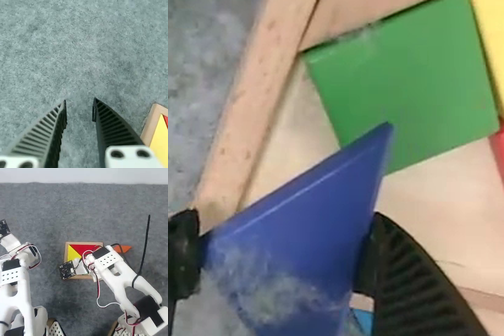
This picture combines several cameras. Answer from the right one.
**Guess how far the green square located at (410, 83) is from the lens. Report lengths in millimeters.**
123

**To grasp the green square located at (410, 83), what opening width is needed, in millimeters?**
37

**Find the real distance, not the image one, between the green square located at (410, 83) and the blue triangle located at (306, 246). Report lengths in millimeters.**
43

